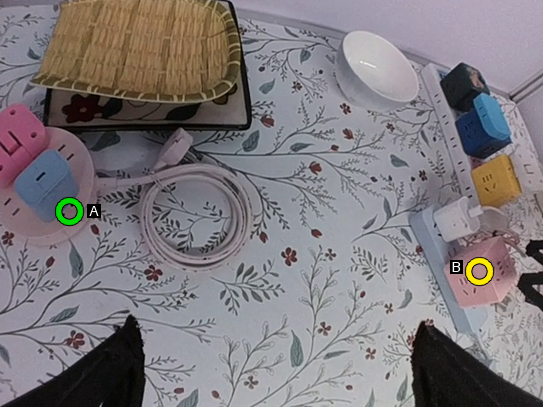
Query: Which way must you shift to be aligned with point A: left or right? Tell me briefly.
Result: I'd say left.
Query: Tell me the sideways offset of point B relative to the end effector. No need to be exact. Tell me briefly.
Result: It comes to 21 centimeters to the right.
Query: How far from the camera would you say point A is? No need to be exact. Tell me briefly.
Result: Depth: 22 centimeters.
